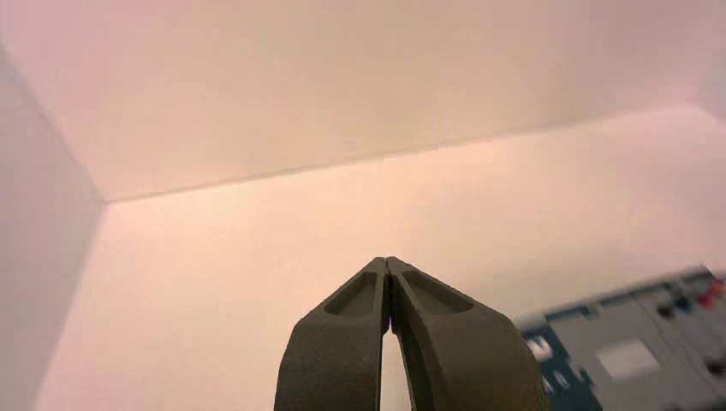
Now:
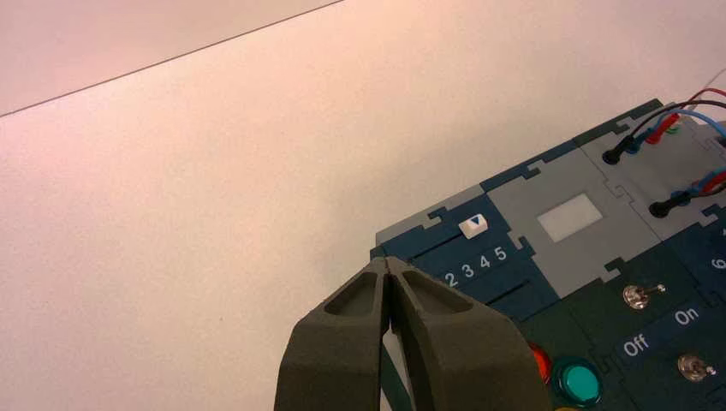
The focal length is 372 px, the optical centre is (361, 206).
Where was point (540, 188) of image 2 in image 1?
[598, 328]
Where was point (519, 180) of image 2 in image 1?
[579, 317]
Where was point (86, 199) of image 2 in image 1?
[201, 272]
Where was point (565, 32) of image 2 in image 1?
[617, 197]
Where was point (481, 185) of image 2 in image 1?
[544, 315]
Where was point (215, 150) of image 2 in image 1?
[311, 250]
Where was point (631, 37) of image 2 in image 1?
[678, 210]
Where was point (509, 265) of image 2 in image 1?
[571, 395]
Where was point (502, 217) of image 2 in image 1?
[564, 348]
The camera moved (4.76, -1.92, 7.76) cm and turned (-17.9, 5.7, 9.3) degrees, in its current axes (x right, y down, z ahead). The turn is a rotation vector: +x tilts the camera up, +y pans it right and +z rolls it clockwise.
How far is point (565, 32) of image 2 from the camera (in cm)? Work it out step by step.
In image 1: (617, 197)
Lens distortion: small
Corrected for the turn = (617, 197) rotated by (17.9, -5.7, -9.3) degrees = (568, 40)
Disparity in y = 40 - 32 = 8 px, too small to triangulate
Estimated depth ≈ 49.1 cm
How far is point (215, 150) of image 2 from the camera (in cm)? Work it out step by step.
In image 1: (311, 250)
Lens distortion: small
Corrected for the turn = (311, 250) rotated by (17.9, -5.7, -9.3) degrees = (270, 144)
Disparity in x = 270 - 215 = 55 px
Pixels from centre = 270 - 361 = -91 px
Depth = (focal length · move right - pixels from centre · move ahead) / disparity = (372 · 4.76 - (-91) · 7.76) / 55 = (1770.72 - (-706.16)) / 55 = 2476.88 / 55 = 45.0 cm
